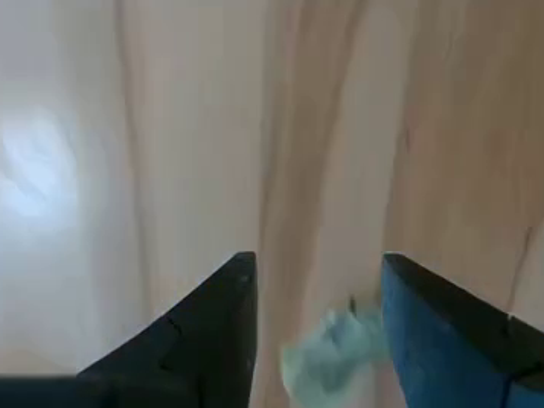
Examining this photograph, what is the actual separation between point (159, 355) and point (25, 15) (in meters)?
0.173

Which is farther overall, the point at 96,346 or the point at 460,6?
the point at 96,346

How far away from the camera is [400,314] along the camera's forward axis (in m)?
0.093

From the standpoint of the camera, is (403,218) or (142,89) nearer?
(403,218)

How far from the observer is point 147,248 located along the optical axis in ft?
0.686

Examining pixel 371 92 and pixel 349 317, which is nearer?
pixel 371 92

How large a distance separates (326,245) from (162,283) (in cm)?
8.2

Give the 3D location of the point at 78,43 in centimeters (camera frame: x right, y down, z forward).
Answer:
(-7.1, -5.9, 18.0)

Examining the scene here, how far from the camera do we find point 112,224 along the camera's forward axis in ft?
0.699

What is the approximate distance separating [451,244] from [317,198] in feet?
0.145

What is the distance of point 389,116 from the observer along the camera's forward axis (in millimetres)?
142

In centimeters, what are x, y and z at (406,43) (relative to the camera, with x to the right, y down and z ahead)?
(3.6, -4.3, 13.2)

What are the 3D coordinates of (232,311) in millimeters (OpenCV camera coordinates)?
(-6, 16, 77)

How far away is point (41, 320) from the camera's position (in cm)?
26.9

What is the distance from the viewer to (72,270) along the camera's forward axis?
9.40 inches

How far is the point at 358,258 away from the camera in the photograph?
0.544 ft

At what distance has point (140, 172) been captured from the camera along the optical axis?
193 millimetres

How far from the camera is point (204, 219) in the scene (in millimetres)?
188

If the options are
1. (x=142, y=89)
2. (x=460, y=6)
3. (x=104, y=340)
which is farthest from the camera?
(x=104, y=340)

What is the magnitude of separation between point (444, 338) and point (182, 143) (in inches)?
4.97

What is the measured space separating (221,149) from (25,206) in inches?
4.69

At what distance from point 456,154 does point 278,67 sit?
59mm

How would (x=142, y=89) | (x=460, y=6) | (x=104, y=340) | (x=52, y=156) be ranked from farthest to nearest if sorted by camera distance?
(x=104, y=340) → (x=52, y=156) → (x=142, y=89) → (x=460, y=6)
